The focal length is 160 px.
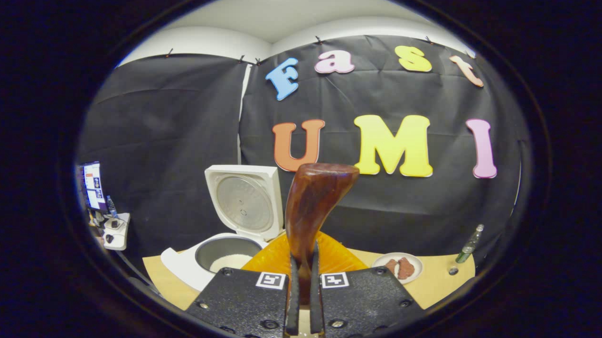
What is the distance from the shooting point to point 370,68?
56.7 centimetres

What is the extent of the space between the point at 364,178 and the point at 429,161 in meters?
0.312

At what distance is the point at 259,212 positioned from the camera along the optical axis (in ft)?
1.214

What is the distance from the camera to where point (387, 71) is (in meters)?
0.522

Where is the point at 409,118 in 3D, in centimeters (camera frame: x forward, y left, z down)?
(50.6, -47.5, -25.3)

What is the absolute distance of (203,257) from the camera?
28.6 cm

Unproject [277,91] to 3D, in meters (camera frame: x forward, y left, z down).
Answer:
(0.784, 0.139, -0.521)

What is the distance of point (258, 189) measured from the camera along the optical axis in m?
0.352

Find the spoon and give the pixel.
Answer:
(312,206)

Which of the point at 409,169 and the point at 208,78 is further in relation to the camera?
the point at 208,78

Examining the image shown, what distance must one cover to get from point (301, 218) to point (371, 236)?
67.6 centimetres

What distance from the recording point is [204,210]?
0.913 m

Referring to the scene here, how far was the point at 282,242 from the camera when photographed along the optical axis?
0.114m

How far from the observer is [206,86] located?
2.708ft

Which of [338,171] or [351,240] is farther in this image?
[351,240]

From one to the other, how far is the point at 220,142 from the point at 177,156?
32.7 cm

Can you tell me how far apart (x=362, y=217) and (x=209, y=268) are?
0.630 metres

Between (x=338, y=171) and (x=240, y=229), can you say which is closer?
(x=338, y=171)
